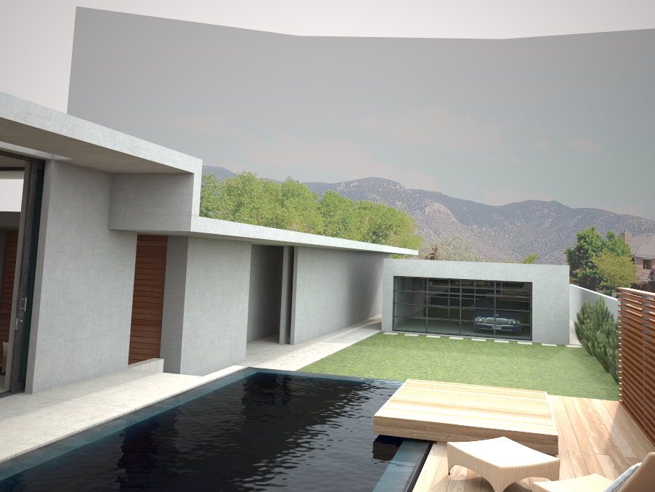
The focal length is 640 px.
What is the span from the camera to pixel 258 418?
27.1ft

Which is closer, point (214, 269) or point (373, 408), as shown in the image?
point (373, 408)

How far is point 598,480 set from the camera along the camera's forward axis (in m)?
5.53

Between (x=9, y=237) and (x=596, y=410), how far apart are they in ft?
41.2

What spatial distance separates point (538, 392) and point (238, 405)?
4.22 m

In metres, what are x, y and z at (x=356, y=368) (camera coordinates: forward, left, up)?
(16.09, -0.72, -2.97)

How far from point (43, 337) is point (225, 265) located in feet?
19.5

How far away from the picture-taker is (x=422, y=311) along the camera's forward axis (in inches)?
979

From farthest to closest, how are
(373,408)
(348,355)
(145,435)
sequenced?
(348,355) → (373,408) → (145,435)

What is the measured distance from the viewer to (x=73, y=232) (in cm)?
967

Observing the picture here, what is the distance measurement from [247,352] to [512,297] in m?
10.9

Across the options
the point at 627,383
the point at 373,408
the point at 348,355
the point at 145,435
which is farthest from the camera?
the point at 348,355

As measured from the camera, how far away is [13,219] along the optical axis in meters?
11.0

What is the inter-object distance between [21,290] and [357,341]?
13642 mm

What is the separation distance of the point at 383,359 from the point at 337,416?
936 cm

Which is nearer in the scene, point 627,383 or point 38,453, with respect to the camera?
point 38,453

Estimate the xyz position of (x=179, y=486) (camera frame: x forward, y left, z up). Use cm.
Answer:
(582, 129, -208)

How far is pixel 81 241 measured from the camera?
9860 millimetres

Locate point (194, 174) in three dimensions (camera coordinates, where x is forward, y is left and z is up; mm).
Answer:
(10079, 2107, 1135)

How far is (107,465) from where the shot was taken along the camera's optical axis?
20.6ft

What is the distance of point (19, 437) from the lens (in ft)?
23.2

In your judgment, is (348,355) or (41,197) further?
(348,355)

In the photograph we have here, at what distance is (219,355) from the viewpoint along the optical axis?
14.8 meters
